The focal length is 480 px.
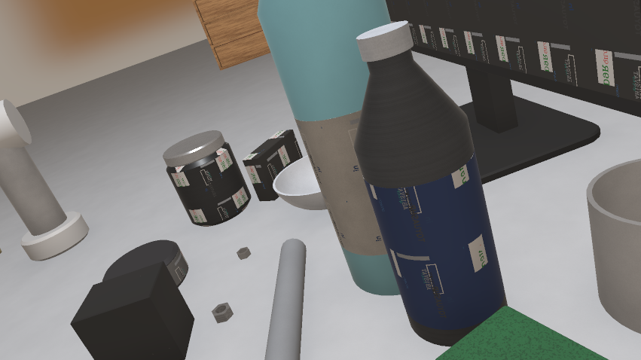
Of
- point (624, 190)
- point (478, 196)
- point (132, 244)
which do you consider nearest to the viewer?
point (478, 196)

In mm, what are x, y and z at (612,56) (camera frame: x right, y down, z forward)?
(198, -83, 328)

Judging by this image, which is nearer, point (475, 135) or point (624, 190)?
point (624, 190)

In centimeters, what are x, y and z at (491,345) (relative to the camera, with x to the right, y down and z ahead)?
(9.3, 8.9, 26.2)

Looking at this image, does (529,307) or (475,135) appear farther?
(475,135)

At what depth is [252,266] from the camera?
1.628ft

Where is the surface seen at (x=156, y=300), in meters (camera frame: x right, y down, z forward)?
(-0.130, 0.096, 0.380)

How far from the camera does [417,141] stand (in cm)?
26.3

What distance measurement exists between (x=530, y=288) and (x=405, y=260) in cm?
10.9

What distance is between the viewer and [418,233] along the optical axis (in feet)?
0.939

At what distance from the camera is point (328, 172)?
35.4 centimetres

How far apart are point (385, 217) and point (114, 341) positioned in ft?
0.807

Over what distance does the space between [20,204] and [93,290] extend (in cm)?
36.5

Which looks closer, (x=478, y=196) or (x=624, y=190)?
(x=478, y=196)

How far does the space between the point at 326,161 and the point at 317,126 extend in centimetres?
2.8

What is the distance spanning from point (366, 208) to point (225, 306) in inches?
6.78

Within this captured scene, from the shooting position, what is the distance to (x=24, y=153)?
0.683 meters

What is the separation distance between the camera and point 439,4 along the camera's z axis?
0.573 meters

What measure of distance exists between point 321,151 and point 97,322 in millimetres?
222

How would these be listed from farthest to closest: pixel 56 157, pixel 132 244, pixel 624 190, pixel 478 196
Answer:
pixel 56 157
pixel 132 244
pixel 624 190
pixel 478 196

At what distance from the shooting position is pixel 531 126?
55.8 cm

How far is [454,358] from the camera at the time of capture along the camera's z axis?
0.261 metres

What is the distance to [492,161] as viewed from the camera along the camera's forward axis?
20.20 inches
